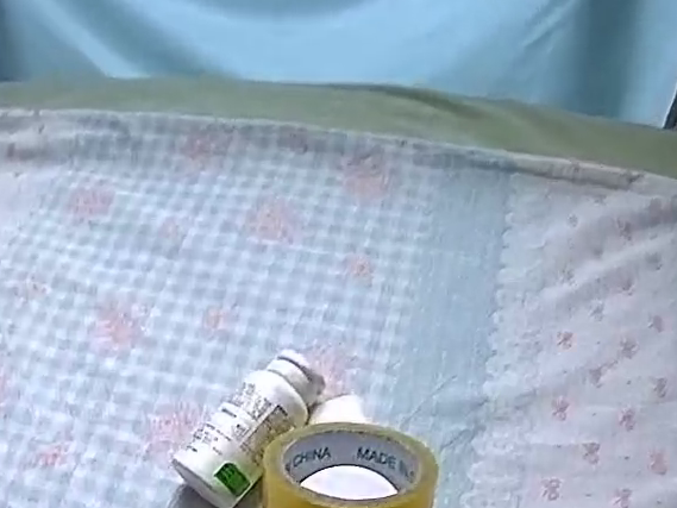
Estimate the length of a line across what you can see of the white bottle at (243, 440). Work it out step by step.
True size ≈ 11.0 cm
Opposite edges: (194, 491), (313, 369)
Size in pixels = √((313 - 194)² + (491 - 369)²) = 170 px
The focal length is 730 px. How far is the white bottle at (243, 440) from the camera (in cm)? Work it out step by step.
Depth = focal length · true size / size in pixels = 730 · 11.0 / 170 = 47.2 cm
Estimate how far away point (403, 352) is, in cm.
52.1
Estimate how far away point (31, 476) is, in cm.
48.7
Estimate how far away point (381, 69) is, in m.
0.938
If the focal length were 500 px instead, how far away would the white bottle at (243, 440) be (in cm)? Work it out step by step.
Depth = focal length · true size / size in pixels = 500 · 11.0 / 170 = 32.4 cm
